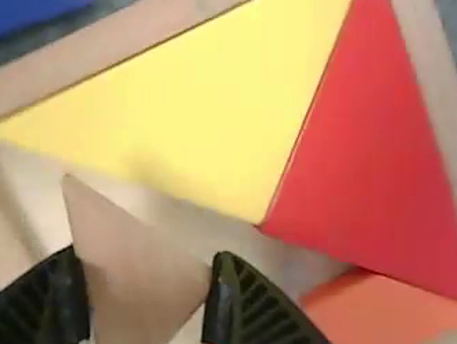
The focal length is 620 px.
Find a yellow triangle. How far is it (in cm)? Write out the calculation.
Pixel: (195, 118)
Edges: (176, 38), (264, 217)
Size in pixels = sqrt((264 - 176)**2 + (217 - 38)**2) = 199 px
Actual size ~ 4.8 cm
Distance = focal length * actual size / size in pixels = 620 * 4.8 / 199 = 15.0 cm
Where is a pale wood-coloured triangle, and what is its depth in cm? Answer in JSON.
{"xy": [146, 283], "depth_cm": 12.2}
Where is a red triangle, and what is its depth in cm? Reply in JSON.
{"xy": [364, 194], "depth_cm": 15.8}
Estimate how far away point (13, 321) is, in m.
0.104
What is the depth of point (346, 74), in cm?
15.1
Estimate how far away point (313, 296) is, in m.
0.168
